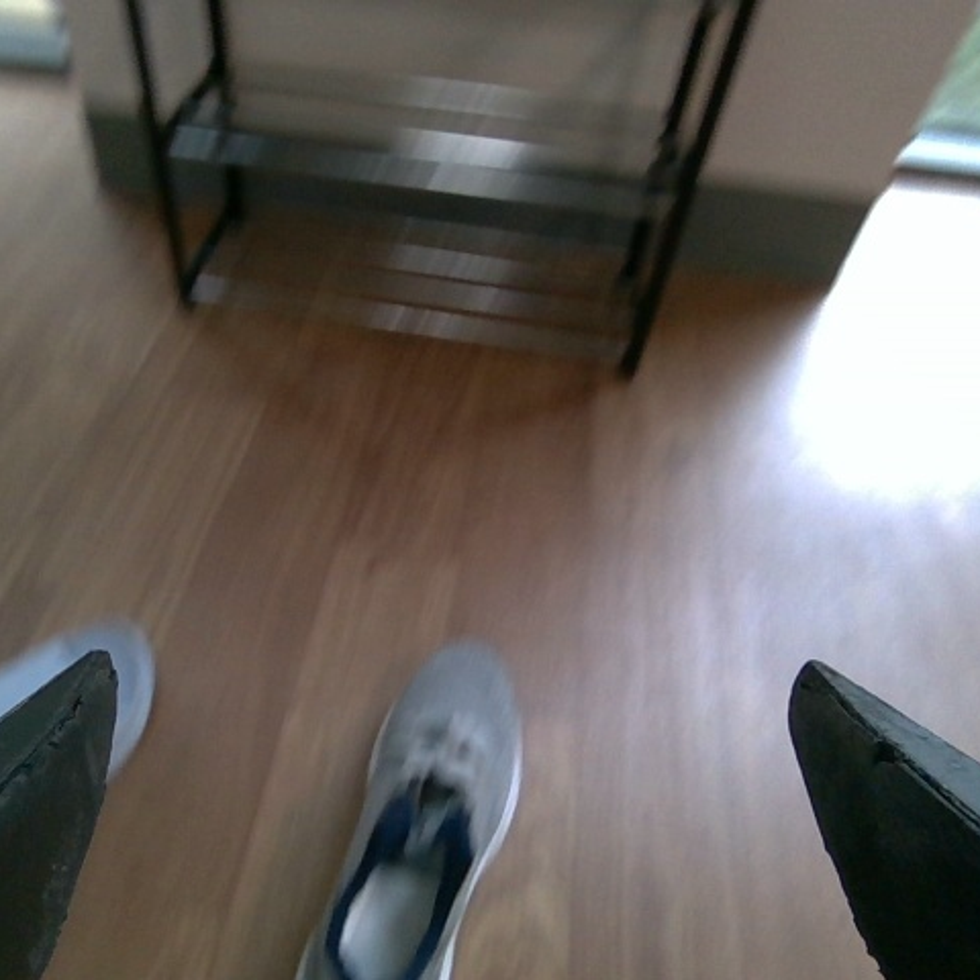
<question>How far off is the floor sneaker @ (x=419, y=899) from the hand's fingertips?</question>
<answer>15.8 inches</answer>
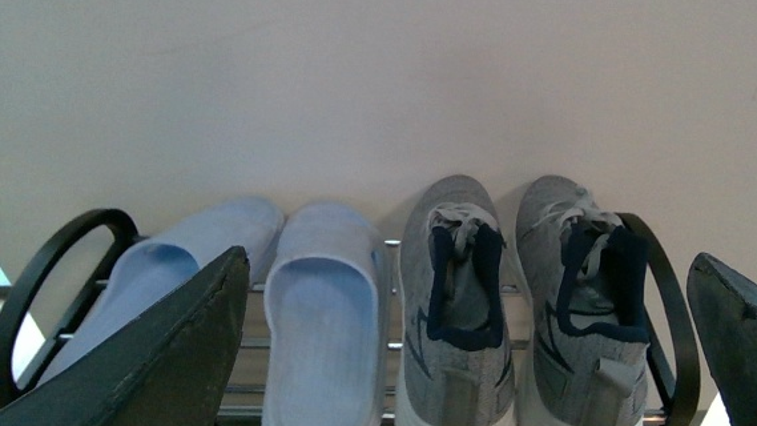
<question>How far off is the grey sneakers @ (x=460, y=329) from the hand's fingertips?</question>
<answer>9.5 inches</answer>
